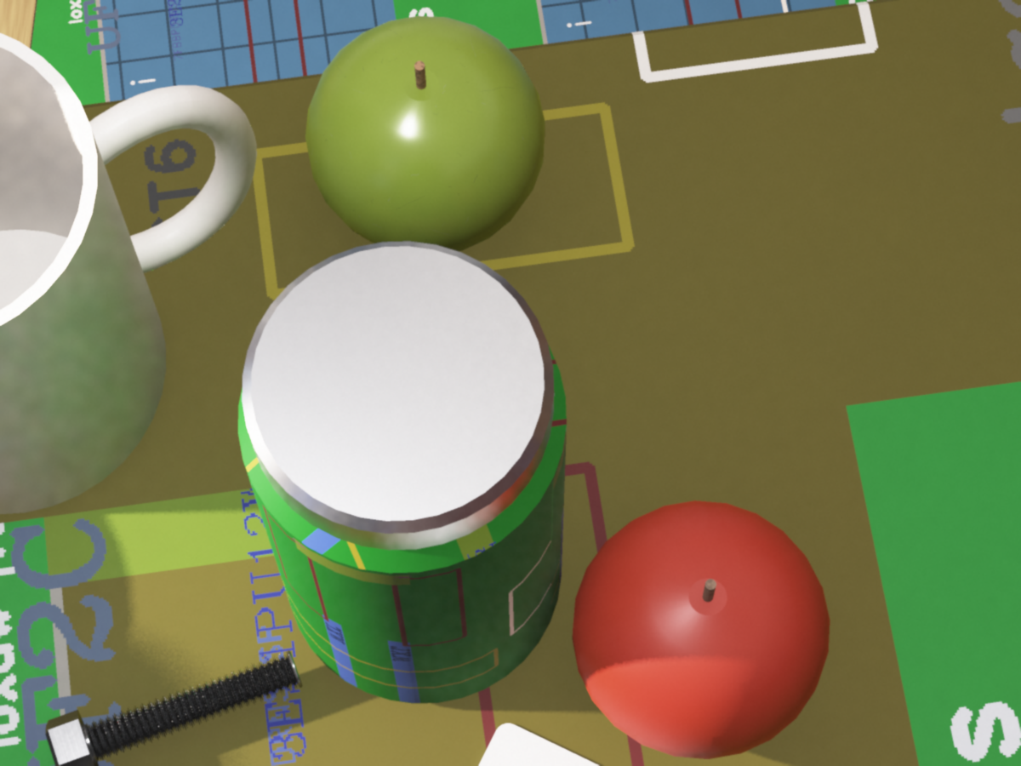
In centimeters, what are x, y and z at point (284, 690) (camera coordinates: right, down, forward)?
(-5.6, 7.6, 63.2)

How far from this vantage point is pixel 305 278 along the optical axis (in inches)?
20.54

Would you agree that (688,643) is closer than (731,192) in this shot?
Yes

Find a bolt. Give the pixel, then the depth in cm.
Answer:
(168,715), 61.9 cm

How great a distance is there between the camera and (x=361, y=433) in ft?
1.672

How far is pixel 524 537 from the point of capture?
0.535m

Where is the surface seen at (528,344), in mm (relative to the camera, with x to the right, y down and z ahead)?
(4, -8, 516)

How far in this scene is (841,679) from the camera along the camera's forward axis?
0.632m

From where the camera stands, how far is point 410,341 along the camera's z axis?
517 mm

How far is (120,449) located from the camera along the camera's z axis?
0.645 meters

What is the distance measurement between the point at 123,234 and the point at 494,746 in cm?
15.3

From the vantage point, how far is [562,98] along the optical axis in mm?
689

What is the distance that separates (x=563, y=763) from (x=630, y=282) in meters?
0.128

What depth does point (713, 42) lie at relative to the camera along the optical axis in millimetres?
694

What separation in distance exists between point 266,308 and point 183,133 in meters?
0.056

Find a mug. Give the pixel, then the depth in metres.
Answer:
(96, 286), 0.573 metres

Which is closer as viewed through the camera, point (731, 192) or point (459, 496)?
point (459, 496)

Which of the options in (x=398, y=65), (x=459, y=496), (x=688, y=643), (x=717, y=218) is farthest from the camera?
(x=717, y=218)

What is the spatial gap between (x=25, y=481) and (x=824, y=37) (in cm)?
24.4
